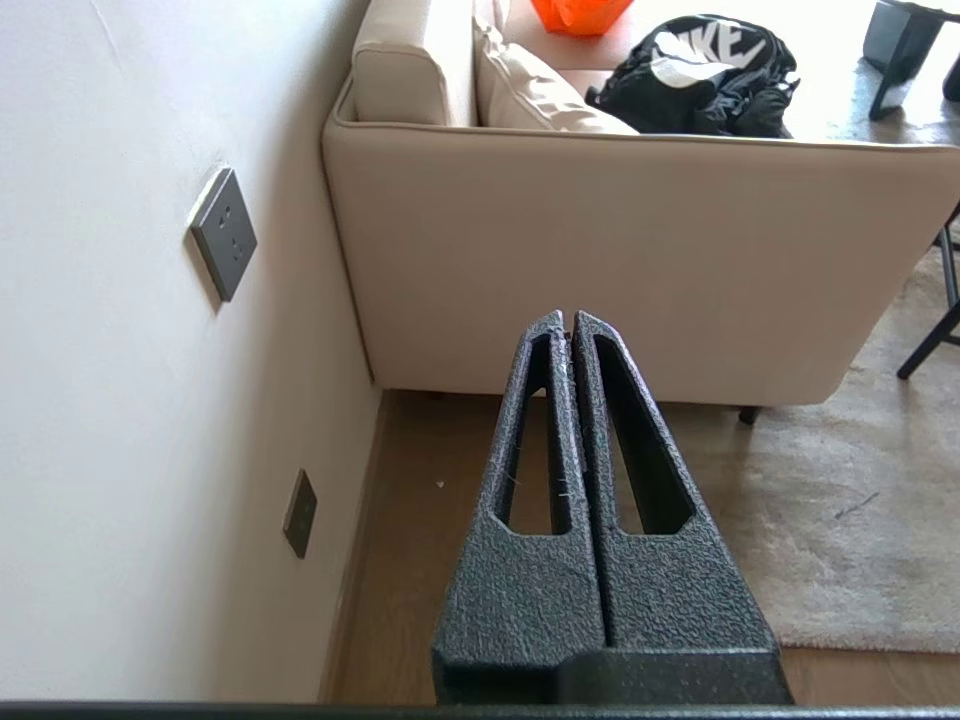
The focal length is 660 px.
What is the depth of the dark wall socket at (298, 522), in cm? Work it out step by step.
Physical span ≈ 8.6 cm
Opposite edges: (292, 548), (308, 480)
Apparent span = √((308 - 292)² + (548 - 480)²) = 70 px
Depth = focal length · physical span / apparent span = 660 · 8.6 / 70 = 81.1 cm
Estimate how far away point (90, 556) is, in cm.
39.8
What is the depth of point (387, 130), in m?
0.802
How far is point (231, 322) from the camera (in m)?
0.584
